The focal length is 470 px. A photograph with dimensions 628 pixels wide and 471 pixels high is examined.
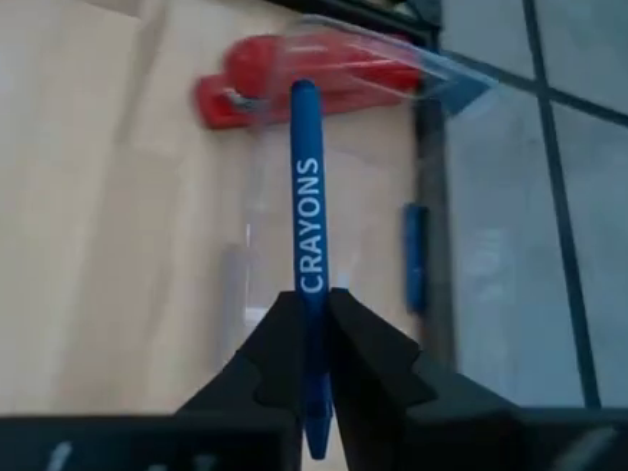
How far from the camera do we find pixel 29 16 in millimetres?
302

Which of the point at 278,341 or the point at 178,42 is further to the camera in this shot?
the point at 178,42

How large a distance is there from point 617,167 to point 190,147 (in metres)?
1.604

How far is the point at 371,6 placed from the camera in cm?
41.6

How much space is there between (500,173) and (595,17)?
2.178 metres

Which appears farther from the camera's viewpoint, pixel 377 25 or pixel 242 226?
pixel 377 25

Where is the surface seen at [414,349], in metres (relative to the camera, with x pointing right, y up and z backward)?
(0.016, -0.019, -0.080)

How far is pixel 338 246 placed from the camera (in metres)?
0.352

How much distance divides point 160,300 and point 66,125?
0.429 ft

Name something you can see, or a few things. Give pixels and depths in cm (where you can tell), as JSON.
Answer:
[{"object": "red flat strip", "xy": [283, 75]}, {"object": "clear bin", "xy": [385, 170]}, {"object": "blue crayon", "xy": [306, 198], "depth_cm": 10.9}]

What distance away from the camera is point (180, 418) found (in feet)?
0.116

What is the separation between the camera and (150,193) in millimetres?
302

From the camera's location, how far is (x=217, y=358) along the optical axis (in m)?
0.290

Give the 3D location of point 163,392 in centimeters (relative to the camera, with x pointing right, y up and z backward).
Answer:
(-9.0, -9.4, -26.9)

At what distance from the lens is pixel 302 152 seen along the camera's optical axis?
0.367ft

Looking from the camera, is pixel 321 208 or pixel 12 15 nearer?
pixel 321 208

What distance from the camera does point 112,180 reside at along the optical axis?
0.294m

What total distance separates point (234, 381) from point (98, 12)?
1.146ft
